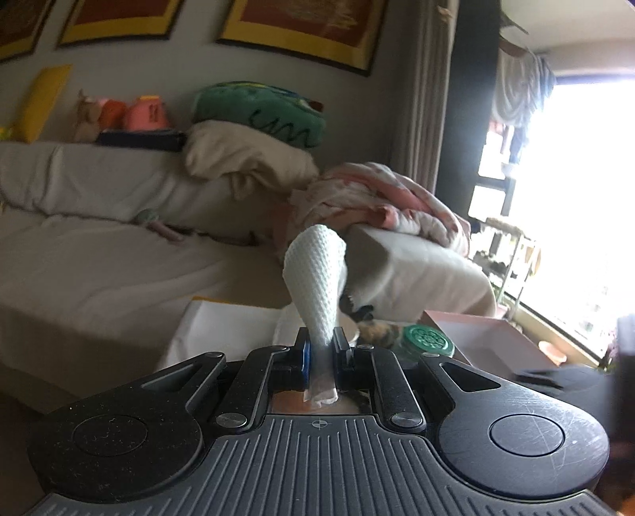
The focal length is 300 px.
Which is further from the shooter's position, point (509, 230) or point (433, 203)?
point (509, 230)

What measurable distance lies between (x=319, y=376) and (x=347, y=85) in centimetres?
131.0

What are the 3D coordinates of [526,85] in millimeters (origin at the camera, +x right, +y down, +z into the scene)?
(1393, -1197, 1349)

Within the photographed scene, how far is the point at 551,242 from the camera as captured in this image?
200.3cm

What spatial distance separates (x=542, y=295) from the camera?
207.7 centimetres

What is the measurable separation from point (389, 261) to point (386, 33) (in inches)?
48.88

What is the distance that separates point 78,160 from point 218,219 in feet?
2.09

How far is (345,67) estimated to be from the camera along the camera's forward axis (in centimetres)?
109.6

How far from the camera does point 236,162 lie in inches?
34.89

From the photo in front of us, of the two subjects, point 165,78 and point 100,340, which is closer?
point 100,340

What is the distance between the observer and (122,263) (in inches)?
23.63

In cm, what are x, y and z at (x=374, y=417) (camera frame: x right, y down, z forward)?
(1.3, 3.6, 6.3)

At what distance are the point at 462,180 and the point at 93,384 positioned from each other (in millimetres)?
1332

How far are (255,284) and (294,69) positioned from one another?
37.34 inches

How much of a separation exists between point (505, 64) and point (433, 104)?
1154 millimetres

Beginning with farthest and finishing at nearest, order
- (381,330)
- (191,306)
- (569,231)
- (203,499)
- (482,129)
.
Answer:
(569,231), (482,129), (191,306), (381,330), (203,499)

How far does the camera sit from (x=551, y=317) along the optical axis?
6.175ft

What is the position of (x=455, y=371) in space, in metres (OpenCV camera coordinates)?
(0.044, 0.035, 0.084)

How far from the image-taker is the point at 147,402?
0.06 metres

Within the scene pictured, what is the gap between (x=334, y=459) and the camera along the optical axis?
4.9 cm

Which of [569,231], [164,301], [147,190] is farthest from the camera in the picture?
[569,231]

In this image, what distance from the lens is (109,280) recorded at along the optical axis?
519mm

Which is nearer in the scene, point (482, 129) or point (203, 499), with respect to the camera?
point (203, 499)
